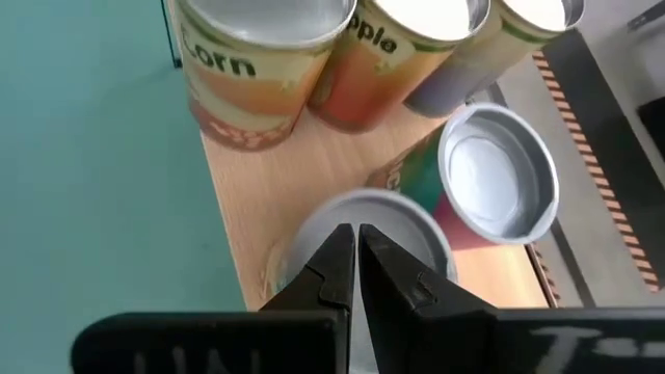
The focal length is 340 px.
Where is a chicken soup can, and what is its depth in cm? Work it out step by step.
Pixel: (476, 171)
Edge pixels: (432, 132), (515, 244)
Span in the image = √((515 − 432)² + (244 − 132)²) = 139 px
True span ≈ 5.9 cm
Depth = focal length × true span / span in the image = 340 × 5.9 / 139 = 14.4 cm
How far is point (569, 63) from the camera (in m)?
1.92
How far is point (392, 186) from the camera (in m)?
0.17
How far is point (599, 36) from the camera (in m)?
2.07
